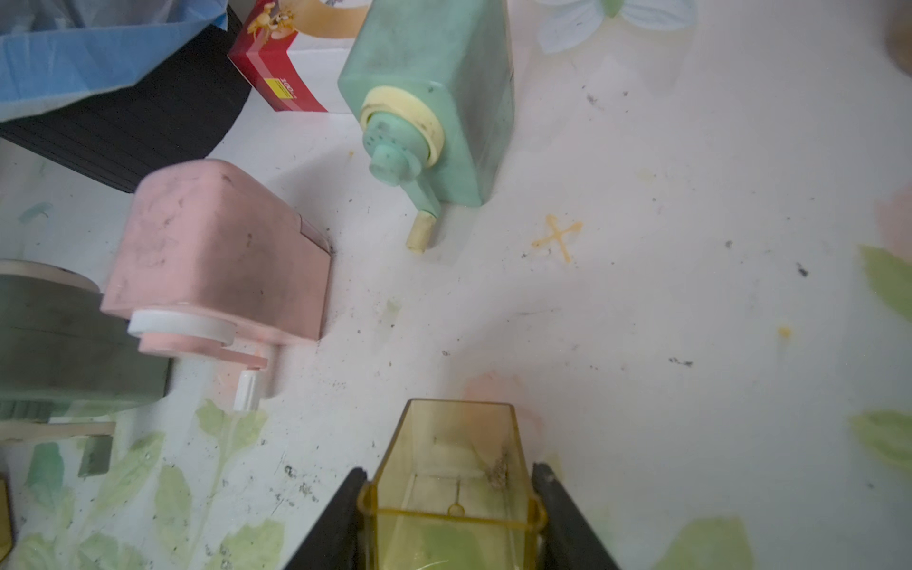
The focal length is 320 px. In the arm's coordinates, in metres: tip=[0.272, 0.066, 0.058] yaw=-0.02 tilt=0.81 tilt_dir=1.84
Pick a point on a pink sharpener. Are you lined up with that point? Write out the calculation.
Pink sharpener: at (220, 271)
Where the gripper would land, going straight down: (449, 480)
Offset right in the picture: about -0.088 m
Offset up in the picture: about 0.065 m
Picture right, in the arm's axes = (cos(yaw), sin(yaw)) = (cos(-0.02), sin(-0.02)) = (1.000, -0.020)
Picture up, in the arm's axes = (-sin(yaw), cos(yaw)) = (0.020, 1.000)
Move = offset right * picture right + offset up * picture up = -0.088 * (1.000, -0.020) + 0.065 * (0.020, 1.000) = (-0.087, 0.067) m
New position = tip + move = (0.272, 0.066) + (-0.087, 0.067) = (0.185, 0.133) m
Length of the move = sqrt((-0.087)^2 + 0.067^2) = 0.110 m
Lined up (within 0.02 m)? 0.110 >= 0.02, so no
